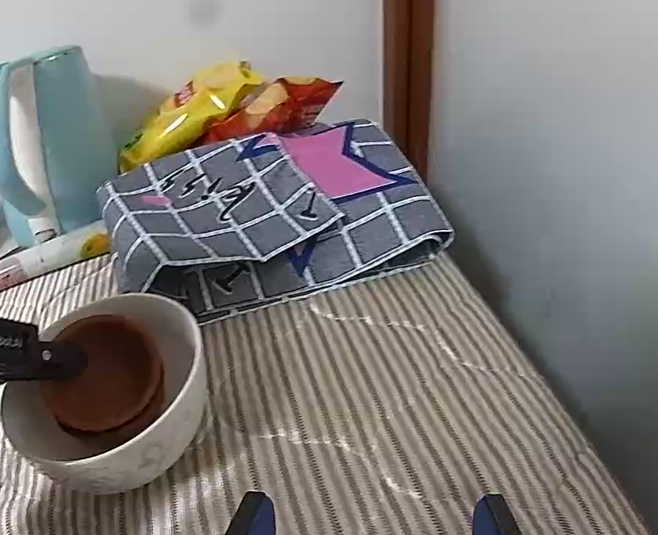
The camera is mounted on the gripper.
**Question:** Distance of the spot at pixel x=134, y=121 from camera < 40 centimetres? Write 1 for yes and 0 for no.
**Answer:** 0

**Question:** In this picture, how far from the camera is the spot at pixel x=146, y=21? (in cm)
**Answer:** 50.9

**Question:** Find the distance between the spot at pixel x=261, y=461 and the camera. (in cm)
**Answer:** 24.4

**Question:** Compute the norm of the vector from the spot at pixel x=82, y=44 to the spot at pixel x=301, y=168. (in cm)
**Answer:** 35.5

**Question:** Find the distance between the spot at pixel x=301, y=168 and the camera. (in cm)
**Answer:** 41.2

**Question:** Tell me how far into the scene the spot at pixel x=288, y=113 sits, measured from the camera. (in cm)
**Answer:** 44.6

